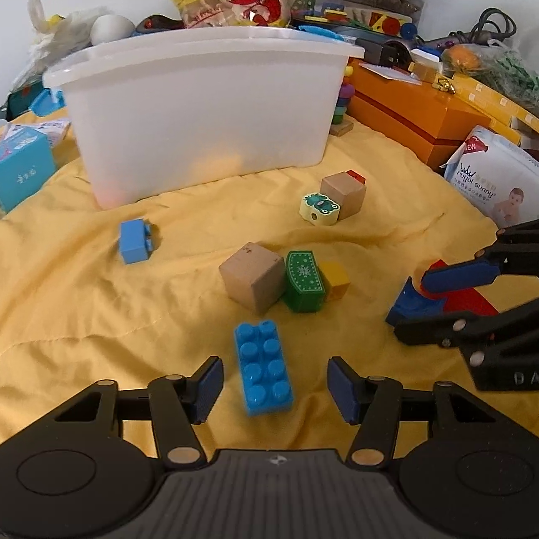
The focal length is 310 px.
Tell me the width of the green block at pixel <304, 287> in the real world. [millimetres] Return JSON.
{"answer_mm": 24}
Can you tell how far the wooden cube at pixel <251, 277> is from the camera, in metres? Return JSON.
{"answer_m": 0.180}
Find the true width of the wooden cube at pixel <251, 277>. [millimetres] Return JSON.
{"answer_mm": 41}
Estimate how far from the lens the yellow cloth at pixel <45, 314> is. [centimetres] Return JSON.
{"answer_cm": 17.5}
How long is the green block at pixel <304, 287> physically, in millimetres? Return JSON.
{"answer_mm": 43}
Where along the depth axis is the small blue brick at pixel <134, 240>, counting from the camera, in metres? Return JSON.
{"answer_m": 0.211}
